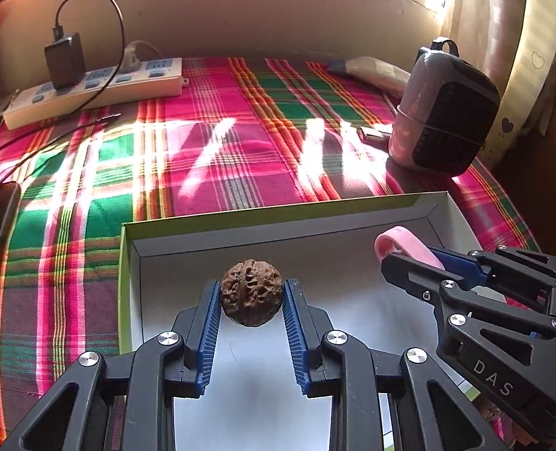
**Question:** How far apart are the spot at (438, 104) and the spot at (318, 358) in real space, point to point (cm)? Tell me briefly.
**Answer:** The spot at (318, 358) lies at a distance from the spot at (438, 104) of about 22.8 centimetres.

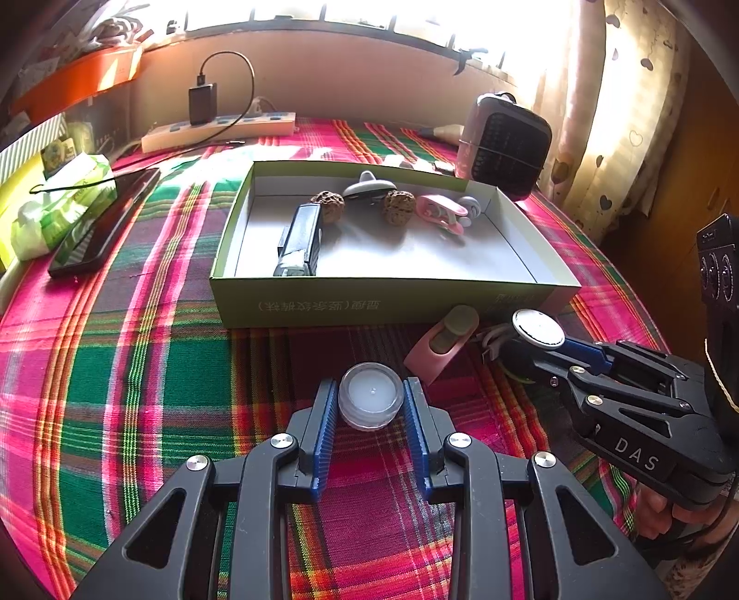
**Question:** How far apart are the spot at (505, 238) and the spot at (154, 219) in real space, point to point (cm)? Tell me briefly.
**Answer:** The spot at (154, 219) lies at a distance from the spot at (505, 238) of about 32.9 centimetres.

